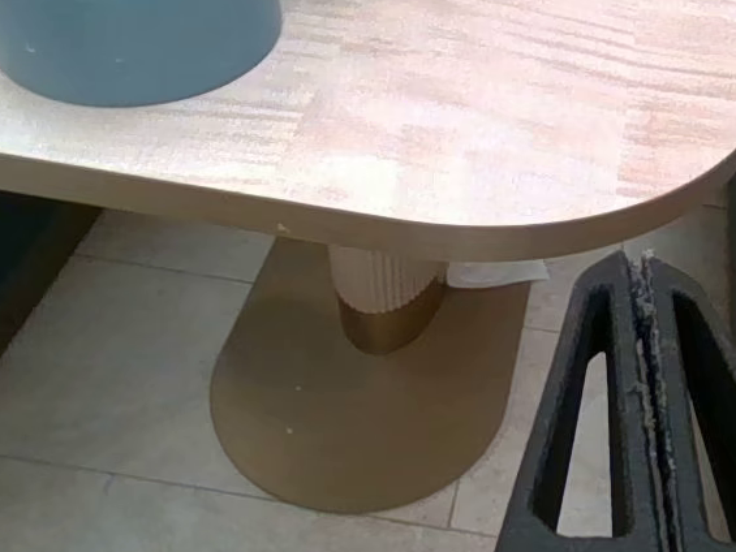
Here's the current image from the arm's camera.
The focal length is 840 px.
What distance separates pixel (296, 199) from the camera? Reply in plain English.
That's 330 millimeters.
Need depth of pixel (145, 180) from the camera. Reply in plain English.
That's 343 millimeters.
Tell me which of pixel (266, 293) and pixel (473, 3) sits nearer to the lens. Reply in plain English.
The nearer one is pixel (473, 3).
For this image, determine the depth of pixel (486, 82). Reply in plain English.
375 millimeters from the camera.
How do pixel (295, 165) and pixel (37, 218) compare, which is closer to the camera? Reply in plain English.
Pixel (295, 165) sits closer.
